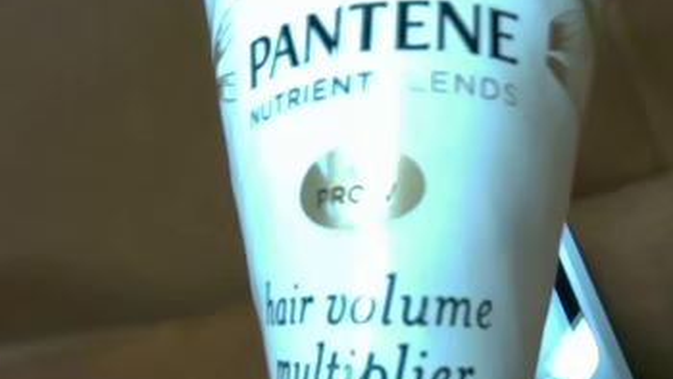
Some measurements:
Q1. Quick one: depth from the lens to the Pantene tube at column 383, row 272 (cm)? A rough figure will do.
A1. 5 cm.

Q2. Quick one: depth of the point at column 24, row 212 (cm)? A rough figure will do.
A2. 40 cm.

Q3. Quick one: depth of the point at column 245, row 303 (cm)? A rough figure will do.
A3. 47 cm.

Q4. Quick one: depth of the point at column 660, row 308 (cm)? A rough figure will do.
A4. 29 cm.

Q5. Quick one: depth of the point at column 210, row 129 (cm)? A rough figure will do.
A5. 33 cm.

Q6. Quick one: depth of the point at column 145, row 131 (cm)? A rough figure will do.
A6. 33 cm.

